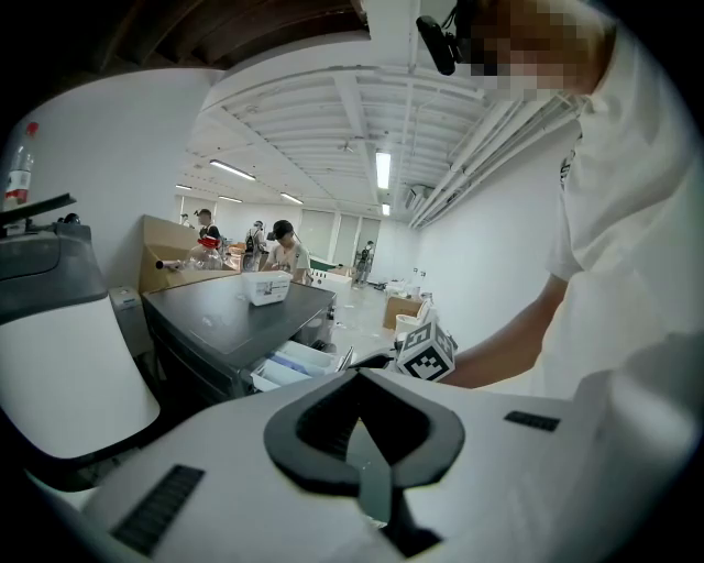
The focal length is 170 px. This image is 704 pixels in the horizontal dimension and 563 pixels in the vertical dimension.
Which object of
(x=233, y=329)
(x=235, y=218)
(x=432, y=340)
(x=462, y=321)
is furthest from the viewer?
(x=235, y=218)

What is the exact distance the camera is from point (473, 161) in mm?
1298

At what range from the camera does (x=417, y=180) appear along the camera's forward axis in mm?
2713

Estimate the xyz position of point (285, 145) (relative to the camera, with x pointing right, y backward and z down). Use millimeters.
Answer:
(-1186, -2242, -2397)

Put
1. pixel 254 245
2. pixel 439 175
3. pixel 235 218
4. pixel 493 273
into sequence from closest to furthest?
pixel 493 273, pixel 439 175, pixel 254 245, pixel 235 218

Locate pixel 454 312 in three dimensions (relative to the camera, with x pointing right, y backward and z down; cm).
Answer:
(132.6, -198.2, 37.7)

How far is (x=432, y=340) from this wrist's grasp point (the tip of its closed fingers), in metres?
0.15

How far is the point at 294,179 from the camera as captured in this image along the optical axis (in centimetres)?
367.1

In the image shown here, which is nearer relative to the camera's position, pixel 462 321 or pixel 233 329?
pixel 233 329

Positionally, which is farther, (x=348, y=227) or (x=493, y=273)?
(x=348, y=227)

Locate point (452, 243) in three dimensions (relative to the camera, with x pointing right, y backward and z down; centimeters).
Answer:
(164.5, -250.1, -68.6)

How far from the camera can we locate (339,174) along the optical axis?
317.8 centimetres

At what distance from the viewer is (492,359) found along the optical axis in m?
0.21

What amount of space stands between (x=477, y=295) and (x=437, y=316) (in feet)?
3.46

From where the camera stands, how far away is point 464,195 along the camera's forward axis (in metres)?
2.01

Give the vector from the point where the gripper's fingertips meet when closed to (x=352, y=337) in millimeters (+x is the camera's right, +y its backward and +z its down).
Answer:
(-36, -2435, 779)

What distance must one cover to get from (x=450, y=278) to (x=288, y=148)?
3.53m

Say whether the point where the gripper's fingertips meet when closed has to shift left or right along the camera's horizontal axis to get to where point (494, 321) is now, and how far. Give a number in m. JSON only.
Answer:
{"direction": "right", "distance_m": 1.225}

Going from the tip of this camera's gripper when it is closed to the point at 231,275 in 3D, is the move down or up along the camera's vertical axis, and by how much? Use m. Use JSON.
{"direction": "up", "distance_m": 0.098}

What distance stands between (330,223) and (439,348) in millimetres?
4978

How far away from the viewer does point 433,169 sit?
2.17 m

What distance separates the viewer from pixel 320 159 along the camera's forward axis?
104.88 inches

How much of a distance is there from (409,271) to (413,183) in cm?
242.5

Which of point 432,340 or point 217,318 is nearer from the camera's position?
point 432,340

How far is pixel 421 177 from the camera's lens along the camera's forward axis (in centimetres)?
253.5

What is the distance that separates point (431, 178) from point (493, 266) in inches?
78.99

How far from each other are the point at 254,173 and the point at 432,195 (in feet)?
13.50
